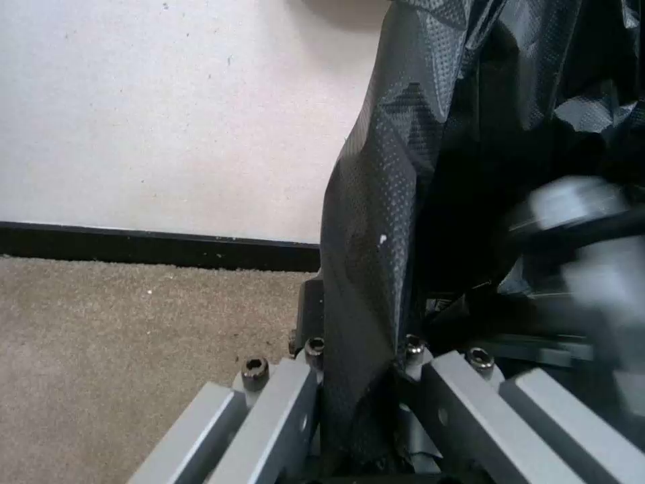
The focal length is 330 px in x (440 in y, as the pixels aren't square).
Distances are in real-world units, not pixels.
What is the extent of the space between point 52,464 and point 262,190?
0.382 meters

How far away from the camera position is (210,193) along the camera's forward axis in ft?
1.755

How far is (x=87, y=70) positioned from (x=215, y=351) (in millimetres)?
338

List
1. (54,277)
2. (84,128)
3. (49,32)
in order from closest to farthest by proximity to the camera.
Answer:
(49,32) < (84,128) < (54,277)

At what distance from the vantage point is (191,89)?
44.5 centimetres

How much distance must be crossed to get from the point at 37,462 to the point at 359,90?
0.545m

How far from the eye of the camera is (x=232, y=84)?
45.1cm

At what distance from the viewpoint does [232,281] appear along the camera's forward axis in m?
0.601

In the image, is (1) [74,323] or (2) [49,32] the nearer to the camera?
(2) [49,32]

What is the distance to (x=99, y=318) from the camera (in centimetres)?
50.3

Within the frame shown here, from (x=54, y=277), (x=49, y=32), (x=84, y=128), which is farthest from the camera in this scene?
(x=54, y=277)

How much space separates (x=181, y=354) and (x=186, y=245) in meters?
0.146

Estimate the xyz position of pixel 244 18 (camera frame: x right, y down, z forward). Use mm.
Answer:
(-98, -215, 411)

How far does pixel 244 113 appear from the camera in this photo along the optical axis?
1.559 feet

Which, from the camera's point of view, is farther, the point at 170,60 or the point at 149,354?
the point at 149,354

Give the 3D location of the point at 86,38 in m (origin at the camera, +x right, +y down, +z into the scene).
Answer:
(-0.288, -0.190, 0.395)

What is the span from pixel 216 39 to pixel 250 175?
159 millimetres

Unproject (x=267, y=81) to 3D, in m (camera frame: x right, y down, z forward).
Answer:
(-0.076, -0.172, 0.456)

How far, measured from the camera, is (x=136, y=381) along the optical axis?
463 millimetres

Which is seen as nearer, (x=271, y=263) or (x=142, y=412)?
(x=142, y=412)

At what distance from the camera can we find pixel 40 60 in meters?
0.399

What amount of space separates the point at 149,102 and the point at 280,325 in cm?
32.9

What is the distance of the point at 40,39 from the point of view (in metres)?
0.389
